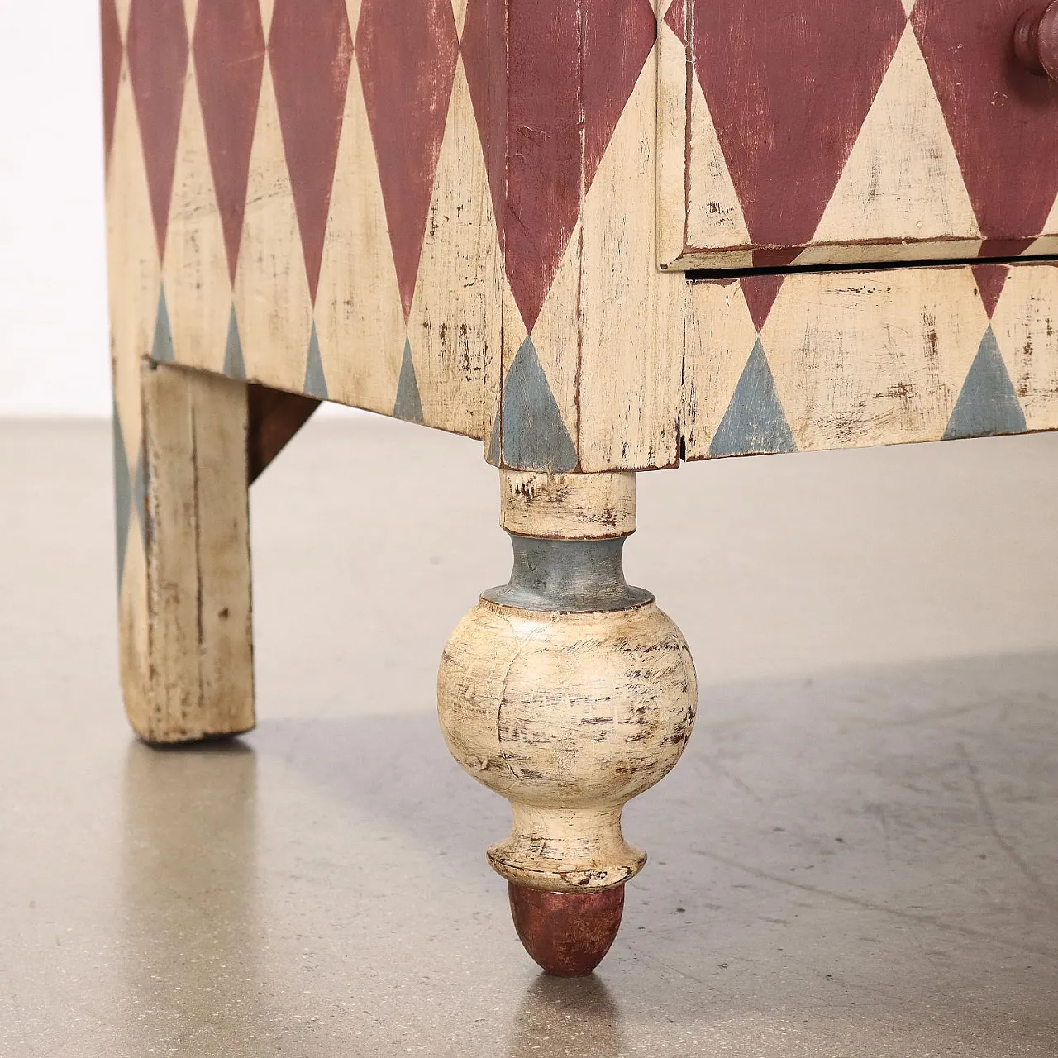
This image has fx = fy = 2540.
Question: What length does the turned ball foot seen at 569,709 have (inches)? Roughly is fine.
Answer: 8

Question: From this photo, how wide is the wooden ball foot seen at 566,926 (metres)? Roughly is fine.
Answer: 0.04

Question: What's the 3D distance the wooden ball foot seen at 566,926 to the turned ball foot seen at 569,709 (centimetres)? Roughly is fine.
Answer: 11

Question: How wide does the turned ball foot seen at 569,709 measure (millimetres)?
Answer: 99

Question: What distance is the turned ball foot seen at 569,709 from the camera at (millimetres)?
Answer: 986

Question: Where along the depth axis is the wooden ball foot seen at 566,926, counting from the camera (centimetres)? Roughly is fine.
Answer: 105

